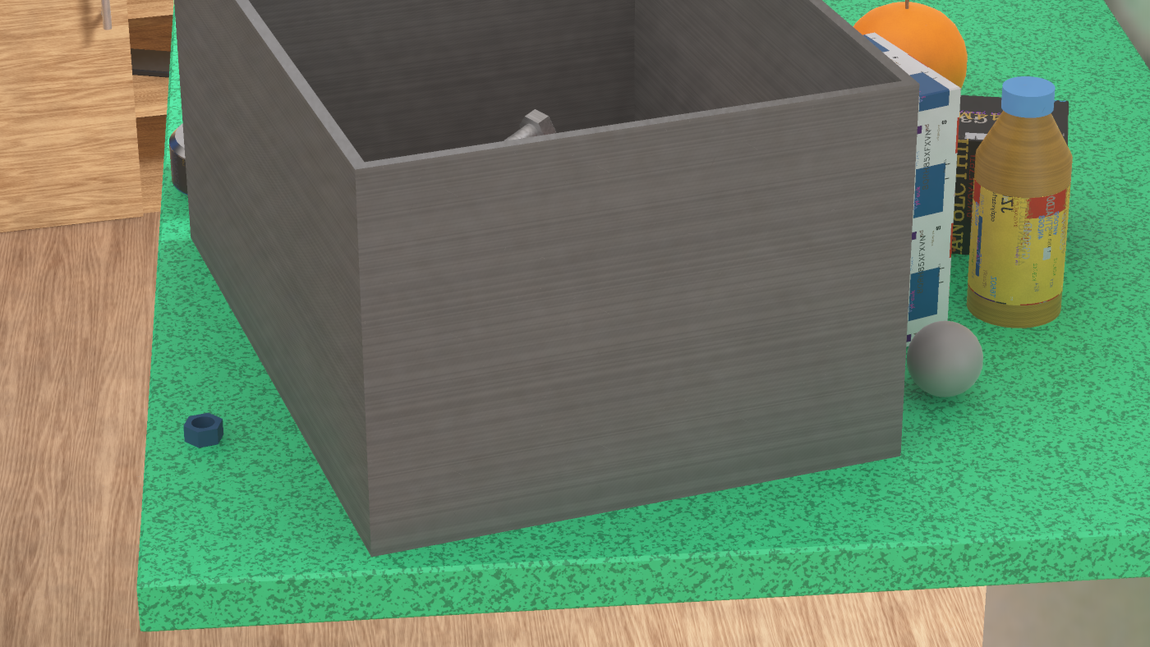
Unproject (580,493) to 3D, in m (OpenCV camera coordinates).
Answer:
(0.003, 0.089, 1.614)

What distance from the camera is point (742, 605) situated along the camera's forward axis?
10.381 ft

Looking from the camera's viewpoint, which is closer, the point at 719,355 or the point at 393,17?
the point at 719,355

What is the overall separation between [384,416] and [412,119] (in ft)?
1.365

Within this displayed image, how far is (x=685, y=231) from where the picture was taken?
156.4cm

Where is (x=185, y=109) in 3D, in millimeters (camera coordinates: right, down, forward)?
(-237, -130, 1869)

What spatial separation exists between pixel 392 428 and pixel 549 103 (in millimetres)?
452

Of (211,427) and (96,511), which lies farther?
(96,511)

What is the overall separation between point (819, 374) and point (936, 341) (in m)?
0.108

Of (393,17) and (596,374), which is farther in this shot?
(393,17)

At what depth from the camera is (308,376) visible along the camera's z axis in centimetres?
166.0

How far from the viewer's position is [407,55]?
6.260ft

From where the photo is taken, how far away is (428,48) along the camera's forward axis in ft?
6.269

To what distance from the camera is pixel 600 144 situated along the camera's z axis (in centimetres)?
152.5

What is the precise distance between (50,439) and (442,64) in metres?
1.664

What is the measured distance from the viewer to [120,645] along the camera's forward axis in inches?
122.21

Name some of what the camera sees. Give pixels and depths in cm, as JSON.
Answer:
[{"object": "bottle", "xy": [1020, 211], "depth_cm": 177.2}]

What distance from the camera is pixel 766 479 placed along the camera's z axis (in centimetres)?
165.1
